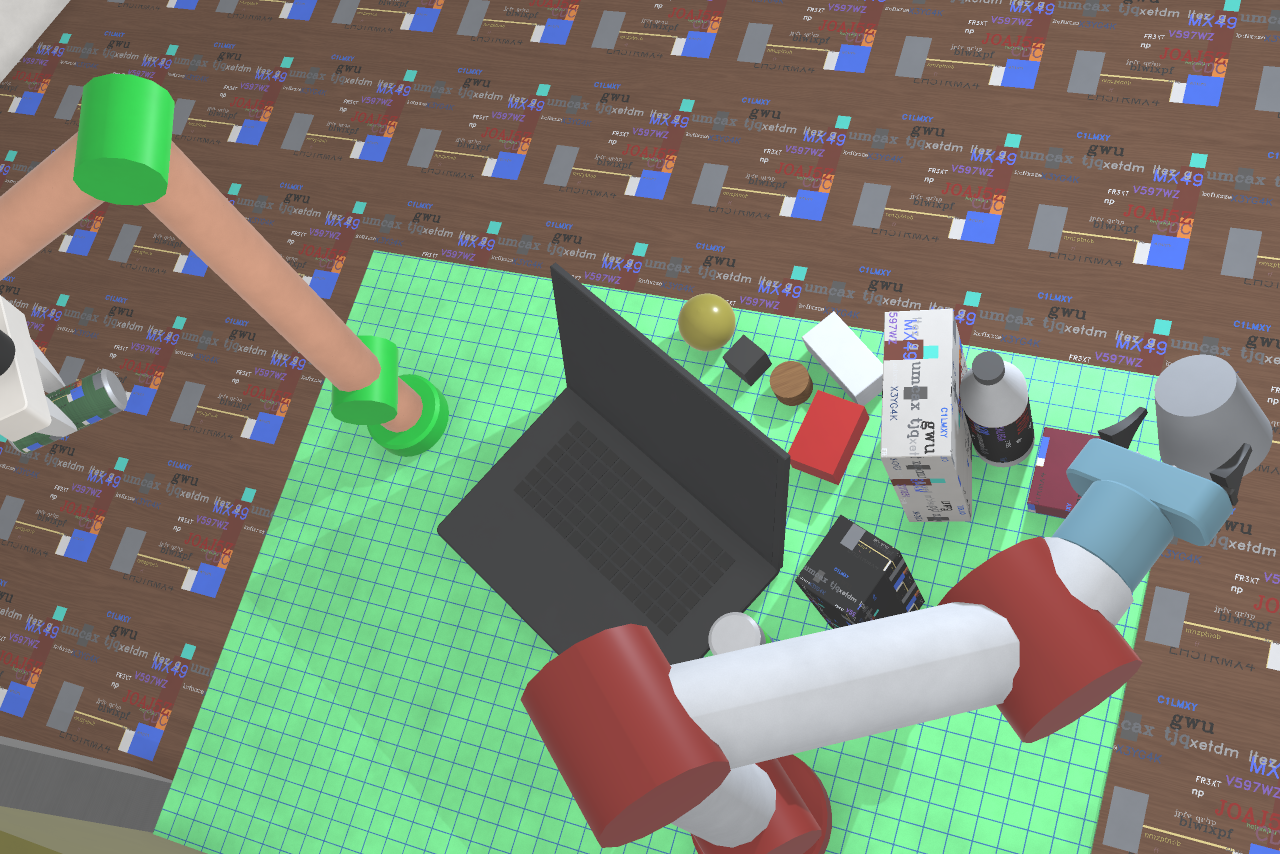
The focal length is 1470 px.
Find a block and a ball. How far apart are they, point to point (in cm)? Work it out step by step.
Block: at (828, 437), depth ~ 160.5 cm
Ball: at (706, 322), depth ~ 166.9 cm
Offset in the image plane ~ 18.4 cm
Depth offset = 166.9 - 160.5 = 6.4 cm
Straight-line distance = sqrt(offset in the image plane**2 + depth offset**2) = sqrt(18.4**2 + 6.4**2) = 19.5 cm
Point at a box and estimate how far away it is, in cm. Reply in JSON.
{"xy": [926, 416], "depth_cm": 139.6}
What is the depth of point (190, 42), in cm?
324.9
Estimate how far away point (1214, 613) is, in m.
2.202
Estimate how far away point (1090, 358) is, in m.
2.395
